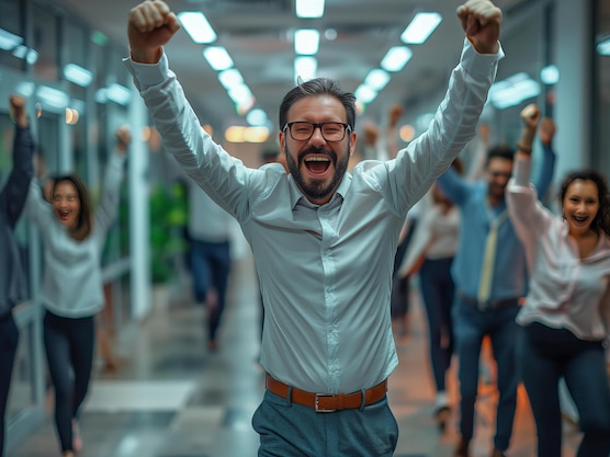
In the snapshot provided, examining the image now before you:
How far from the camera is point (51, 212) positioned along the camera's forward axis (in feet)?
14.1

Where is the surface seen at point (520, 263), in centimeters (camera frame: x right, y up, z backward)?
(114, -19, -407)

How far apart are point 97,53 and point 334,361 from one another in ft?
20.0

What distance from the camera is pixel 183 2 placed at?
4.67 meters

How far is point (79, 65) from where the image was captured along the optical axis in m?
6.76

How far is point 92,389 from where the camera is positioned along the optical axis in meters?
5.84

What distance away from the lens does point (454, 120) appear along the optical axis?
1.88 meters

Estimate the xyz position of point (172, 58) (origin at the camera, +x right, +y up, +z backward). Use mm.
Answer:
(-1331, 1712, -7785)

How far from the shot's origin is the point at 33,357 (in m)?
5.15

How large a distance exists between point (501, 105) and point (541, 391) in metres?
4.44

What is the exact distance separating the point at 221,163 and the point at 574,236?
6.17 ft

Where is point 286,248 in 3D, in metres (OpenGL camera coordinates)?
(-0.05, -0.05, -2.14)

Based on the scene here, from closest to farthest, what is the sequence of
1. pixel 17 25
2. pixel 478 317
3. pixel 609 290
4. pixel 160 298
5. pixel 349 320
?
pixel 349 320 → pixel 609 290 → pixel 478 317 → pixel 17 25 → pixel 160 298

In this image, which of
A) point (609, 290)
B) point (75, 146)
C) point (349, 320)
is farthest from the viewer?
point (75, 146)

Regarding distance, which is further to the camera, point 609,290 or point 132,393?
point 132,393

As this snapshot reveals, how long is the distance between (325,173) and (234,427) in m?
3.13

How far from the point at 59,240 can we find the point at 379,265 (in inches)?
104

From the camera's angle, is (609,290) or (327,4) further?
(327,4)

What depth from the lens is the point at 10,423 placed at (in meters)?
4.61

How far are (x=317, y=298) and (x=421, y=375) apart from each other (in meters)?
4.36

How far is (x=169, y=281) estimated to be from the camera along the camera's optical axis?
10.6 meters

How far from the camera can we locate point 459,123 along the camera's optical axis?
6.14 feet
